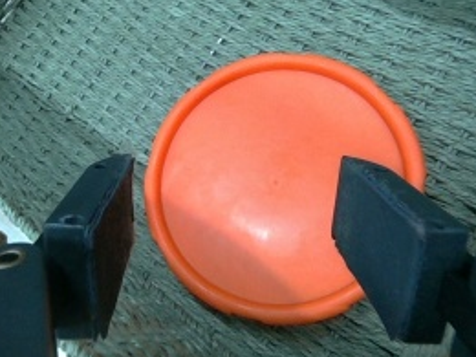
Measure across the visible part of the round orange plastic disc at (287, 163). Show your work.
Actual size ≈ 14.8 cm
Endpoints: (210, 305), (342, 64)
Apparent size = √((342 - 210)² + (305 - 64)²) = 275 px
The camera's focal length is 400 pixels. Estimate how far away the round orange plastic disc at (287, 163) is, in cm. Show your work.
Depth = focal length × actual size / apparent size = 400 × 14.8 / 275 = 21.5 cm
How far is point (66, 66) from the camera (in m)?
0.311
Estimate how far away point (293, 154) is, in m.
0.220
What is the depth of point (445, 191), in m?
0.207
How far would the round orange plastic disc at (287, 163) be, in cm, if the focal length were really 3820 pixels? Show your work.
Depth = focal length × actual size / apparent size = 3820 × 14.8 / 275 = 205.6 cm
